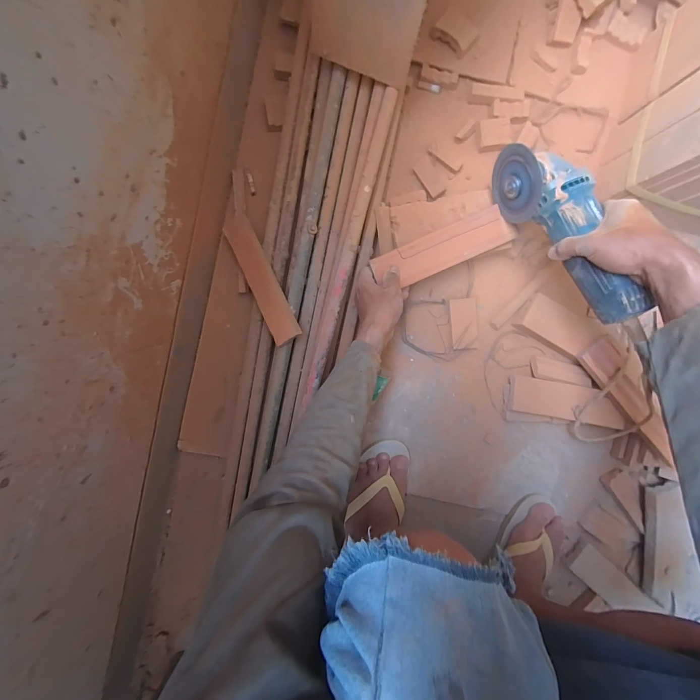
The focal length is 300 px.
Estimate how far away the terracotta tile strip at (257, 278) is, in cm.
47.7
